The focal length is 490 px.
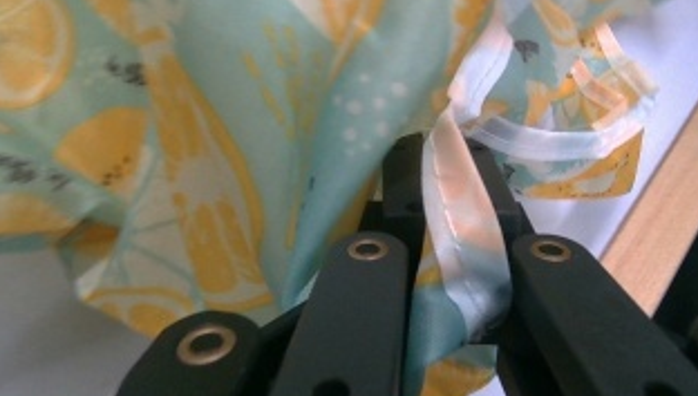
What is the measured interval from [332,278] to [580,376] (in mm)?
35

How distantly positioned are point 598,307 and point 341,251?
38mm

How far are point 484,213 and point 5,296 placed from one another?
16.5cm

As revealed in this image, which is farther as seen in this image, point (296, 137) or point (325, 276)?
point (296, 137)

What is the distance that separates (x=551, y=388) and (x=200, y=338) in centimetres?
5.0

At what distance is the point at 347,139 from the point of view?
9.3cm

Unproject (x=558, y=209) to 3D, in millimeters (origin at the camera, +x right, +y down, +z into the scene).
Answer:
(86, 5, 192)

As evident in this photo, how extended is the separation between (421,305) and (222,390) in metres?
0.031

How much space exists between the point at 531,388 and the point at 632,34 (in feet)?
0.778

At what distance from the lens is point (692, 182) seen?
21.4 centimetres

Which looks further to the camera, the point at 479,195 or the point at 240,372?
the point at 479,195

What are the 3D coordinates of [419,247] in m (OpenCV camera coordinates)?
(0.013, 0.009, 0.085)

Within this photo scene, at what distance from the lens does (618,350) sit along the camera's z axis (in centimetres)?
5.4

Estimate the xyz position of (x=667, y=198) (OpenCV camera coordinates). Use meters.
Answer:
(0.146, 0.000, 0.208)

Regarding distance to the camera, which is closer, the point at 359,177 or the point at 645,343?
the point at 645,343

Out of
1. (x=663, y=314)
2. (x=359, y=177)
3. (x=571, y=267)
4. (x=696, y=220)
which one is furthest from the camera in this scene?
(x=663, y=314)

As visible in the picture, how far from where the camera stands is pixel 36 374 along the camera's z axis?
0.160 meters

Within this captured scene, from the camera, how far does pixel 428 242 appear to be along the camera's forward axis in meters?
0.081

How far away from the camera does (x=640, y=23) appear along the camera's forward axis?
0.795 feet

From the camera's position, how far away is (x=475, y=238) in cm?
7.8

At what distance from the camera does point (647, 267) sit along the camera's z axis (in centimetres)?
19.3

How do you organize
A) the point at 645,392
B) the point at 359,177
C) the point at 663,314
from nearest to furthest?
the point at 645,392, the point at 359,177, the point at 663,314

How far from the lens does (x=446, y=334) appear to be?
0.071m
